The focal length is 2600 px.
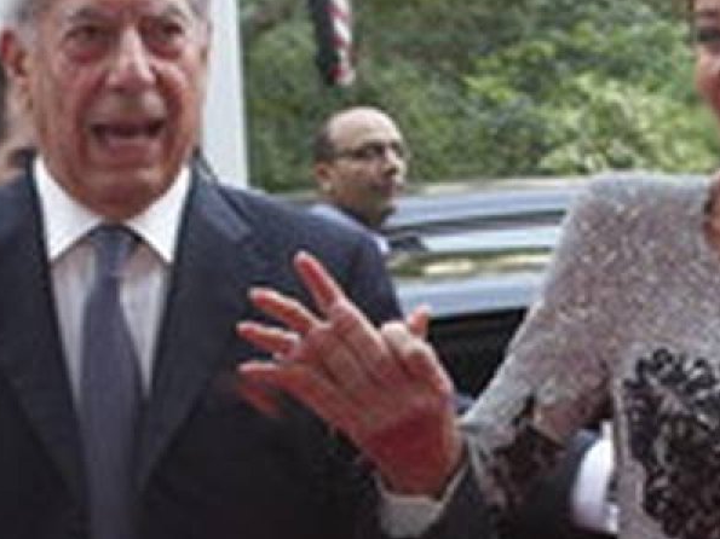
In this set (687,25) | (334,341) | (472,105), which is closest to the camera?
(334,341)

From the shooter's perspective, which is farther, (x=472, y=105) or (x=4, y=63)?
(x=472, y=105)

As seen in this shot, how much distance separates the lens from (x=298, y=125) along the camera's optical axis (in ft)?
72.3

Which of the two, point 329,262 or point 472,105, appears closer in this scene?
point 329,262

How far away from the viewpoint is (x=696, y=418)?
10.5 feet

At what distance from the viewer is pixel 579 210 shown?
10.9 feet

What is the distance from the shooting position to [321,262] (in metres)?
3.22

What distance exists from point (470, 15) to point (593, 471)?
21.2 meters

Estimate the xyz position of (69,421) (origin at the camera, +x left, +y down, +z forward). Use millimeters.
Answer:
(343, 180, 3095)

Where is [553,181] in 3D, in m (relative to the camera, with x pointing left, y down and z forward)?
(-0.55, -0.25, 7.38)

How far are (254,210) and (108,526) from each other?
0.46 metres

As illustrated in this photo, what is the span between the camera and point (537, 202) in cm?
677

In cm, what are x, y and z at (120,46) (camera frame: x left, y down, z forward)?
(29, -27, 316)

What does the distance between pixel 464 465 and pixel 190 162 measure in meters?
0.53

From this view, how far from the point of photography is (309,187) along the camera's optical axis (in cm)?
2087

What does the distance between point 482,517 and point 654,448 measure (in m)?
0.24

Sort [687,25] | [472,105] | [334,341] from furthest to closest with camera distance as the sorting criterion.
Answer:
[472,105] > [687,25] > [334,341]

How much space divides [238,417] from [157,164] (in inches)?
12.6

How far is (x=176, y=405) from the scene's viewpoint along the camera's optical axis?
3.10 metres

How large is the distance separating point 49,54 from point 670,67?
2341cm

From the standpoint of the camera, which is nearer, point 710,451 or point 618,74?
point 710,451

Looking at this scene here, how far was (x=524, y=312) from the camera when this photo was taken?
504cm

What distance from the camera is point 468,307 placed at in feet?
16.6
